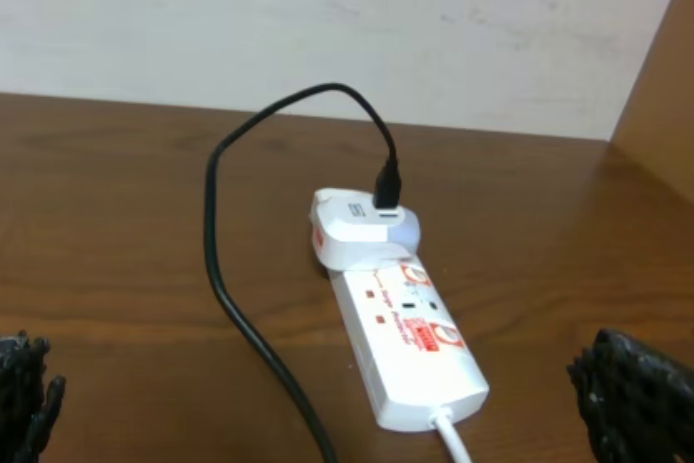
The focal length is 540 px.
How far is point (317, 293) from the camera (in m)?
0.364
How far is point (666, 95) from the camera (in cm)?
64.0
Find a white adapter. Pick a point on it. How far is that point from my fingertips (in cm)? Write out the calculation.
Where the fingertips would meet: pixel (300, 387), depth: about 9.5 cm
White adapter: pixel (426, 383), depth: about 28.4 cm
Ahead = object depth - fingertip depth = 28.4 - 9.5 = 18.9 cm
Right of the fingertips: about 6.6 cm
Down from the fingertips: about 6.8 cm
Straight-line distance = sqrt(ahead^2 + right^2 + down^2) = sqrt(18.9^2 + 6.6^2 + 6.8^2) = 21.1 cm
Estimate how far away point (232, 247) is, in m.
0.397
